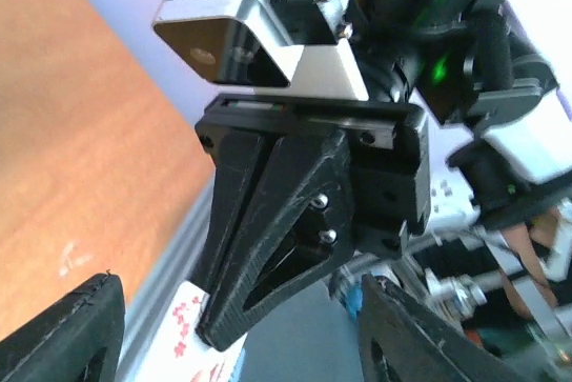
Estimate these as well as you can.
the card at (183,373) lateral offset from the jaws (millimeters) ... left: 19
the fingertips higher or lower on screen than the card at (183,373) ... higher
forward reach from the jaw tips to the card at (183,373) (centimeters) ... 1.8
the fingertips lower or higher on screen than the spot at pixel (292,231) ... lower
